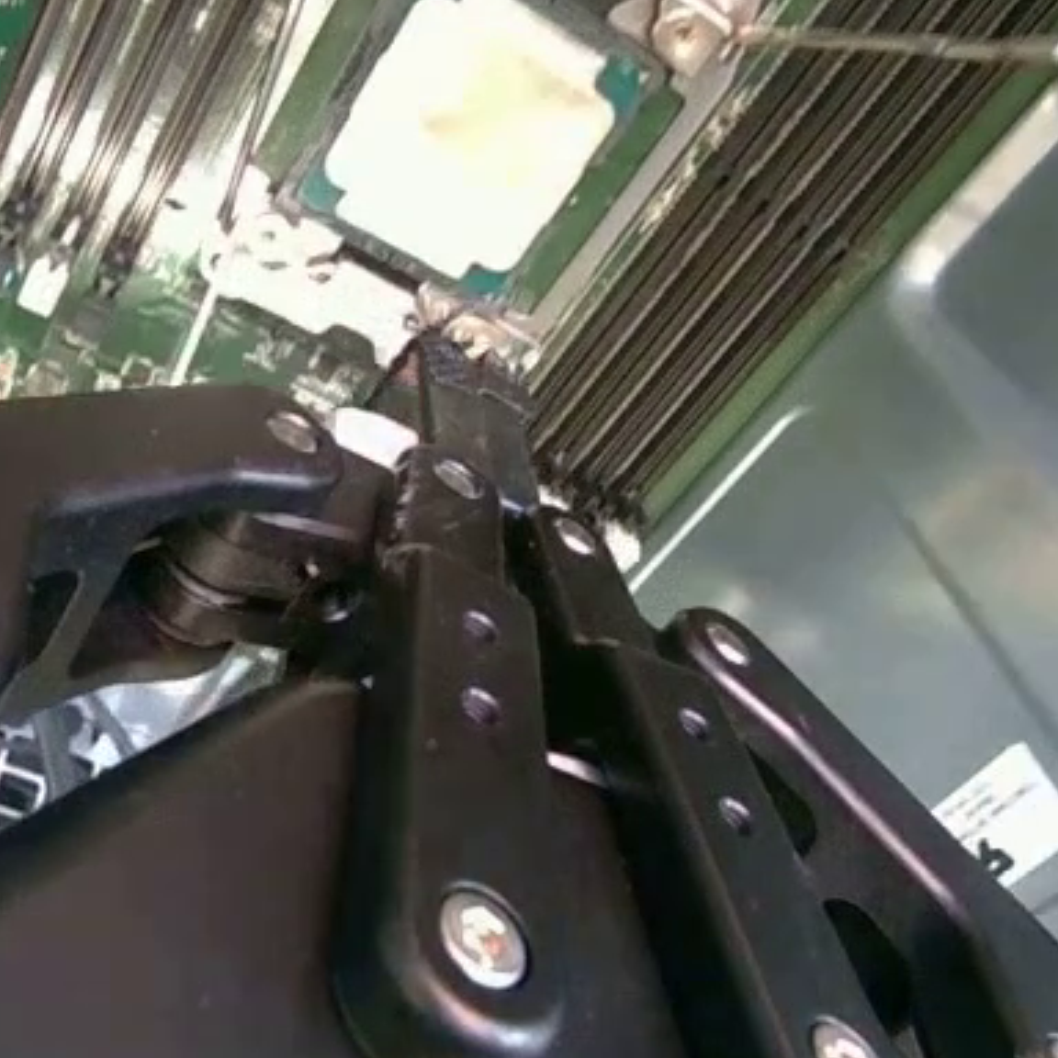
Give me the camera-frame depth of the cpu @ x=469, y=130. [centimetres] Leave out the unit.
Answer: 19.9
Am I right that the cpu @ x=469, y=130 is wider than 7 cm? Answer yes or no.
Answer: no
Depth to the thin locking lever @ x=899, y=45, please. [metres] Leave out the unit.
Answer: 0.196
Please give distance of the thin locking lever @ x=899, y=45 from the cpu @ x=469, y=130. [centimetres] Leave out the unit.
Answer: 7.9
